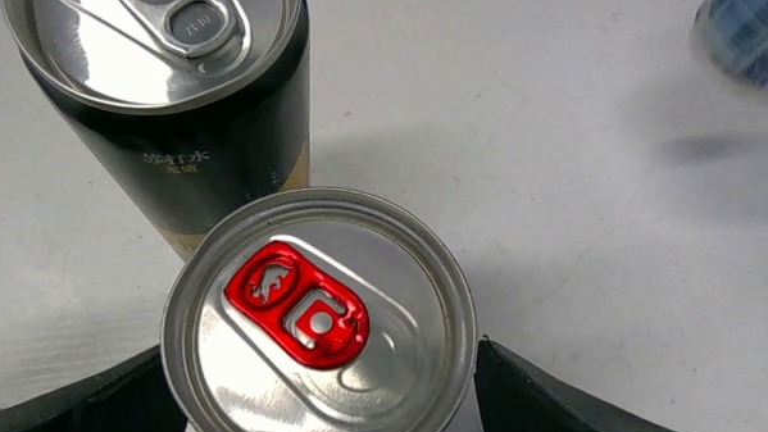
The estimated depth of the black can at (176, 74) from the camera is 3.5 inches.
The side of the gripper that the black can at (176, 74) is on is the left.
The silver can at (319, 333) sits 1.9 inches from the gripper's fingertips.
